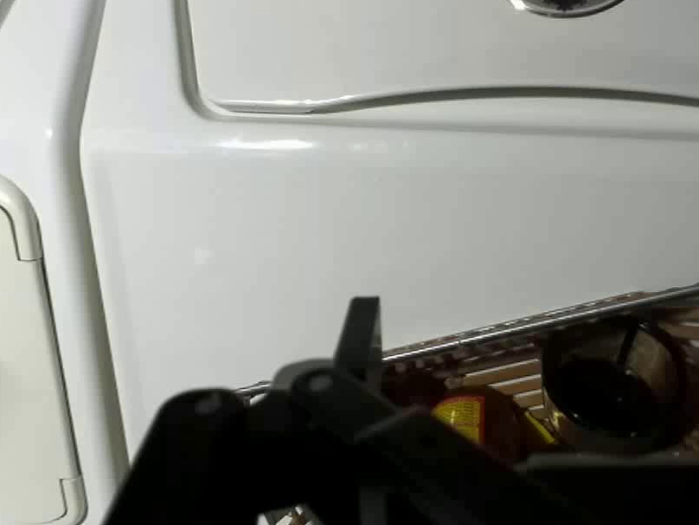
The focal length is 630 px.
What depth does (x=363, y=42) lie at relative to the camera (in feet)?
1.473

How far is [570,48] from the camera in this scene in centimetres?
41.2

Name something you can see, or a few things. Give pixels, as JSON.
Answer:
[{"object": "dark glass jar", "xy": [612, 382]}]

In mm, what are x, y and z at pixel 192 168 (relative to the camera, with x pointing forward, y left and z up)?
(484, 113, 69)

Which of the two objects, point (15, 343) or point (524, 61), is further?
point (15, 343)

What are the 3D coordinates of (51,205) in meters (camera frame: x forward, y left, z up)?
(0.510, 0.220, 0.043)

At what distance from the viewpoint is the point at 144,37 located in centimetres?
48.9

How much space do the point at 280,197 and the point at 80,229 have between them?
163mm

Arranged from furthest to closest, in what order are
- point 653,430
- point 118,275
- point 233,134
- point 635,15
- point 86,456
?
1. point 86,456
2. point 118,275
3. point 233,134
4. point 635,15
5. point 653,430

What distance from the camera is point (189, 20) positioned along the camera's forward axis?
0.488 metres

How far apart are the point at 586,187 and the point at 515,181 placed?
4.9 centimetres

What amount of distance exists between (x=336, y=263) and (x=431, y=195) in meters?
0.089

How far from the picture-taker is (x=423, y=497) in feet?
0.272

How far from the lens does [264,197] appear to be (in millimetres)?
476

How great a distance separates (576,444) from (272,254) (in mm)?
256

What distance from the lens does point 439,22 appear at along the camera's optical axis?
0.438 m

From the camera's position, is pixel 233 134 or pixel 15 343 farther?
pixel 15 343

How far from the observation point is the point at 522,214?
43.2 cm
